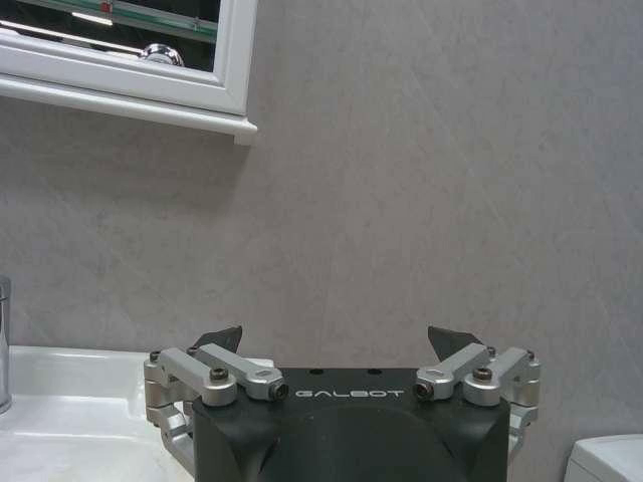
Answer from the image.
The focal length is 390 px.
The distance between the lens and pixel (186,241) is 63.0 centimetres.
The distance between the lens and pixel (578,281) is 74.8 centimetres.
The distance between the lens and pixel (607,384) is 79.2 centimetres.
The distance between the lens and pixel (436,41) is 63.2 centimetres.
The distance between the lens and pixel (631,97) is 69.6 centimetres.
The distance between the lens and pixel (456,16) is 62.8 centimetres.
